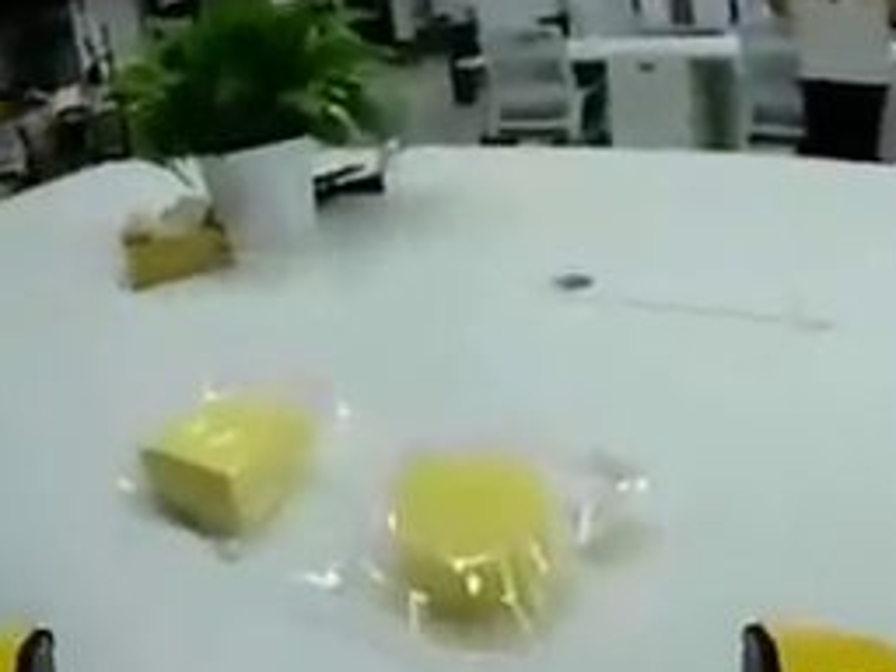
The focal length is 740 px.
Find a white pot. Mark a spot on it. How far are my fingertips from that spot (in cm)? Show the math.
Where the fingertips would meet: at (457, 615), depth: about 12.8 cm
White pot: at (260, 187), depth: about 89.2 cm
Forward = object depth - fingertip depth = 89.2 - 12.8 = 76.4 cm
Right of the fingertips: about -17.7 cm
Down from the fingertips: about -21.0 cm
Total distance = sqrt(forward^2 + right^2 + down^2) = sqrt(76.4^2 + (-17.7)^2 + (-21.0)^2) = 81.2 cm
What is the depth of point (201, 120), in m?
0.864
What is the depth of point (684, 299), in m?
0.600
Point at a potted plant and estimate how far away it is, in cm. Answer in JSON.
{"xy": [260, 82], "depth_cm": 84.2}
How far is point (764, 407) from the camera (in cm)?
43.3
